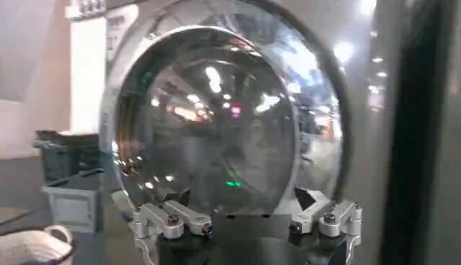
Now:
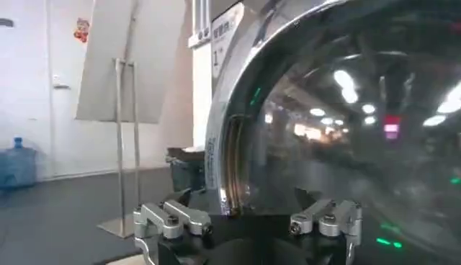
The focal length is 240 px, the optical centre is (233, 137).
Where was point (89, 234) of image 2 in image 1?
out of view
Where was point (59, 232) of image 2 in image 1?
out of view
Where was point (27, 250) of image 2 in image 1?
out of view
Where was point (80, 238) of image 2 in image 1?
out of view
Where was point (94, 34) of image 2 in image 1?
out of view
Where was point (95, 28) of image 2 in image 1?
out of view
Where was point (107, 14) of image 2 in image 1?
out of view
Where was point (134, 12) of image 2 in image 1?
out of view
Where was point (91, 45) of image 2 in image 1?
out of view
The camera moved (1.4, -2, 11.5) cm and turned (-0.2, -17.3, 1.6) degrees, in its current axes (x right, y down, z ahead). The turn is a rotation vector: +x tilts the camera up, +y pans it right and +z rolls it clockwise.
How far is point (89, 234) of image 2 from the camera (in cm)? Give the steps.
Match in image 1: out of view, so can't triangulate
Depth ~ 146.0 cm
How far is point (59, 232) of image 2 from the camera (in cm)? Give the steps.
Match in image 1: out of view, so can't triangulate
Depth ~ 148.0 cm
